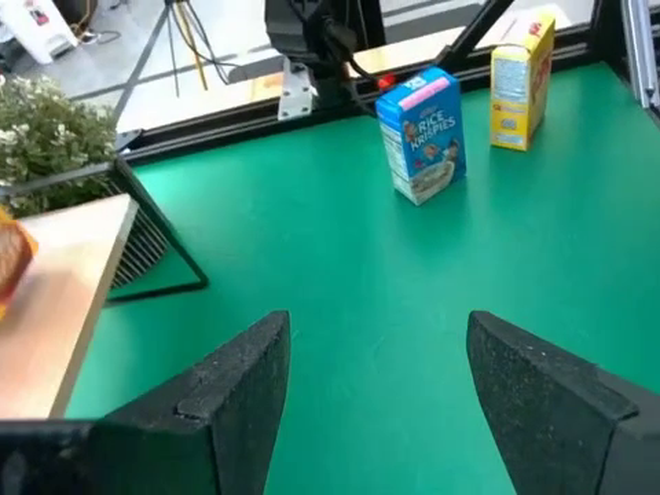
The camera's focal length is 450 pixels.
(1) width of the loose blue box @ (422, 134) in cm? Digits only.
Solution: 8.3
(2) The loose yellow box @ (517, 94), length end to end in cm? Digits only.
Solution: 12.4
(3) what is distance between the loose blue box @ (422, 134) and the loose yellow box @ (517, 94)
Use cm. Digits only.
Solution: 11.3
(4) Depth estimate for the loose blue box @ (422, 134), please. Use cm. Digits only.
Solution: 43.5
